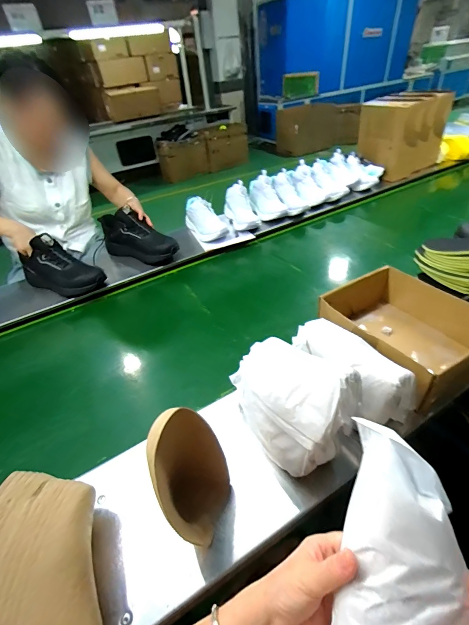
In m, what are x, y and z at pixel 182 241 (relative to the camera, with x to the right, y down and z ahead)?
(-0.202, -0.276, 1.184)

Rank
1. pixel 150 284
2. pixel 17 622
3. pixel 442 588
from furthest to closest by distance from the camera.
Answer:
pixel 150 284 > pixel 17 622 > pixel 442 588

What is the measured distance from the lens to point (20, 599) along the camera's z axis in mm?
314

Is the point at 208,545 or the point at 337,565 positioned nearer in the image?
the point at 337,565

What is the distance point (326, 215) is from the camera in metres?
1.260

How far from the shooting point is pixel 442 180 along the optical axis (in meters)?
1.484

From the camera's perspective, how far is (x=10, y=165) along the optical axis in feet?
2.968

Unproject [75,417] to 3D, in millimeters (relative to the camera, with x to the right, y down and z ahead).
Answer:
(-342, 225, 657)

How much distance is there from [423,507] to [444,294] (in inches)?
19.59

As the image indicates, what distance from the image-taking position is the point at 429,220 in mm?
1095

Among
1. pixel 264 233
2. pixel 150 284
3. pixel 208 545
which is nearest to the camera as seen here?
pixel 208 545

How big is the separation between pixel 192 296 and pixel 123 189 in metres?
0.654

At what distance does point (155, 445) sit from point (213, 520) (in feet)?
0.631

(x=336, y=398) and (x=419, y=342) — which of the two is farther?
(x=419, y=342)

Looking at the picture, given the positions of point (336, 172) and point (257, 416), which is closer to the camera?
point (257, 416)

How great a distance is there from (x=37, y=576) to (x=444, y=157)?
1.936 m

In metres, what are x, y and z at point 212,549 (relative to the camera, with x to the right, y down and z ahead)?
(-0.029, 0.321, 0.414)

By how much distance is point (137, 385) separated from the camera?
723 mm

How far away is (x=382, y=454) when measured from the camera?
1.014 feet

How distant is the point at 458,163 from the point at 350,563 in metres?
1.824

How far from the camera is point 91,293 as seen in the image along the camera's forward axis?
93.6 centimetres

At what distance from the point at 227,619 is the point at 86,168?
1250 millimetres

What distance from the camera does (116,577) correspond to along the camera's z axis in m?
0.397
